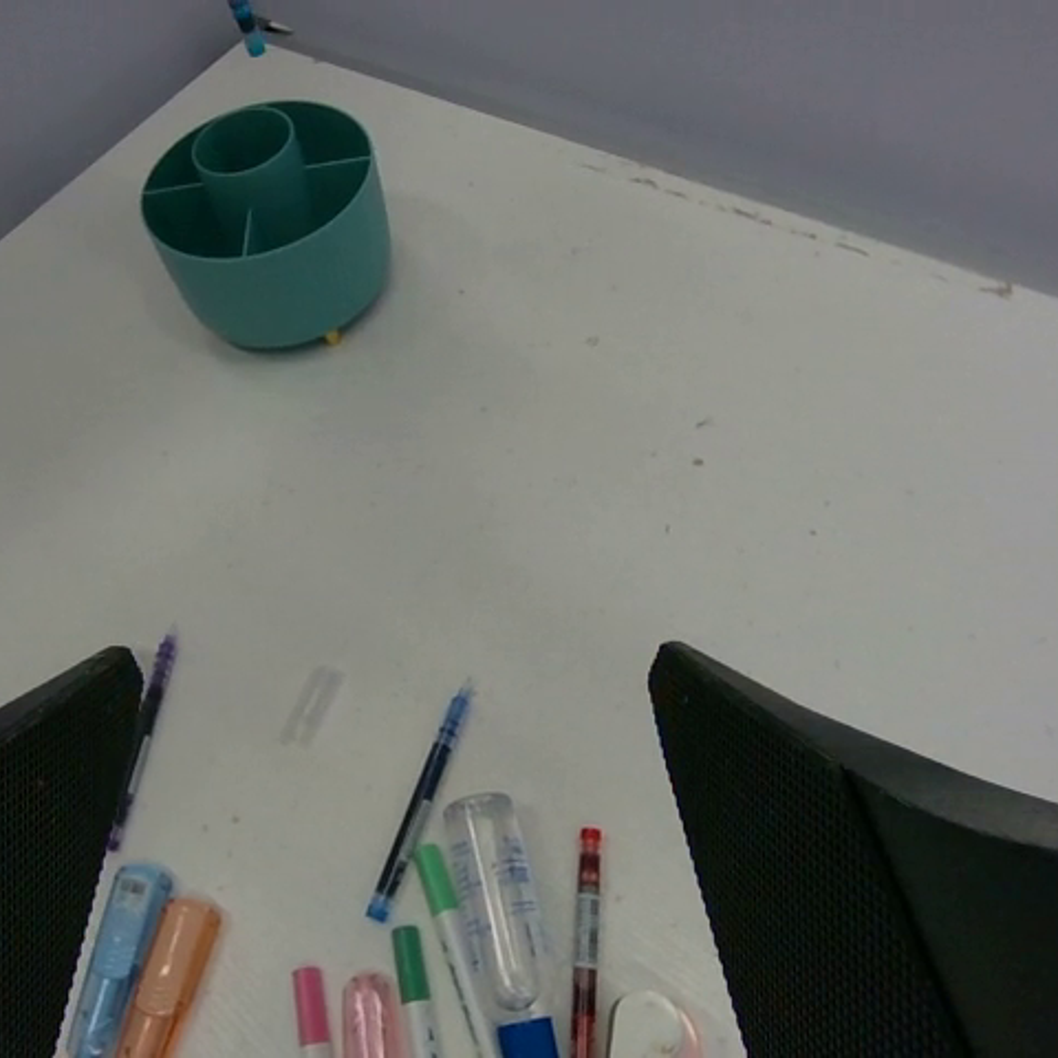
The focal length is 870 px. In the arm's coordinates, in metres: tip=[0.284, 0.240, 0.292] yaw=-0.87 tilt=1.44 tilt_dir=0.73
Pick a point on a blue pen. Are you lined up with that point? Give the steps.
Blue pen: pixel (417, 814)
Where the gripper would land, going straight down: (511, 907)
Gap right in the image ≈ -0.042 m
Gap up in the image ≈ 0.043 m
Image right, in the arm's axes = (cos(yaw), sin(yaw)) = (cos(-0.87), sin(-0.87)) = (0.645, -0.764)
Image up, in the arm's axes = (-sin(yaw), cos(yaw)) = (0.764, 0.645)
Move = gap right · image right + gap up · image up = -0.042 · (0.645, -0.764) + 0.043 · (0.764, 0.645) = (0.006, 0.060) m
Goal = tip + move = (0.284, 0.240) + (0.006, 0.060) = (0.290, 0.300) m
Length of the move = √(0.006² + 0.060²) = 0.060 m
Lined up (within 0.02 m)? 0.060 ≥ 0.02, so no
